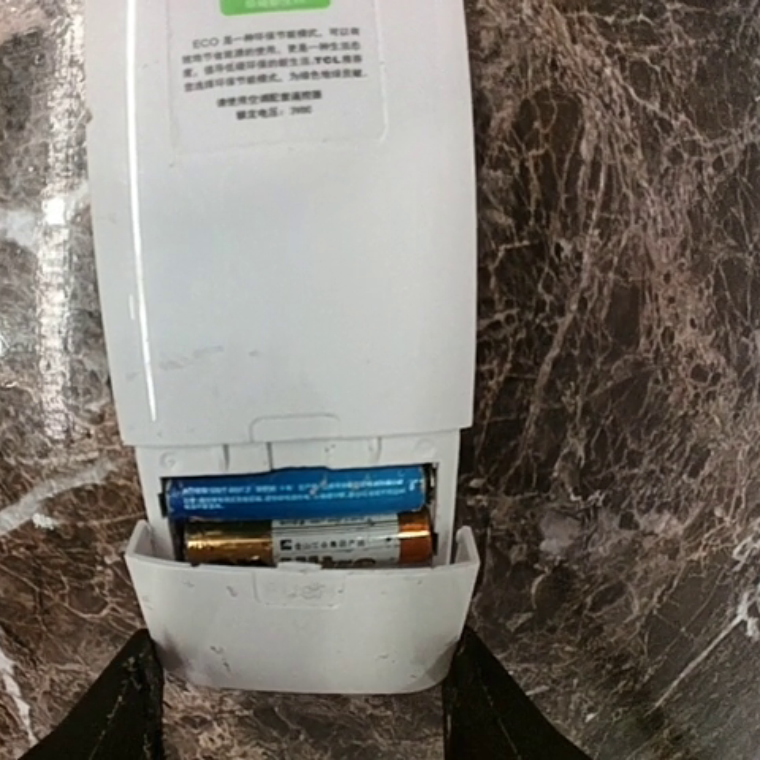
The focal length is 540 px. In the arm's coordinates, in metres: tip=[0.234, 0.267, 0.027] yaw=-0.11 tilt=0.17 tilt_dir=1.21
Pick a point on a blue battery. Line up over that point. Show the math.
Blue battery: at (303, 491)
Spot straight below the gripper: (302, 656)
Offset right in the picture ≈ 0.000 m
Offset up in the picture ≈ 0.035 m
Picture right, in the arm's axes = (cos(yaw), sin(yaw)) = (cos(-0.11), sin(-0.11)) = (0.994, -0.110)
Picture up, in the arm's axes = (-sin(yaw), cos(yaw)) = (0.110, 0.994)
Move = offset right · picture right + offset up · picture up = 0.000 · (0.994, -0.110) + 0.035 · (0.110, 0.994) = (0.004, 0.035) m
New position = tip + move = (0.234, 0.267) + (0.004, 0.035) = (0.238, 0.302) m
Length of the move = √(0.004² + 0.035²) = 0.035 m
Lined up before the move (within 0.02 m)? 0.035 ≥ 0.02, so no
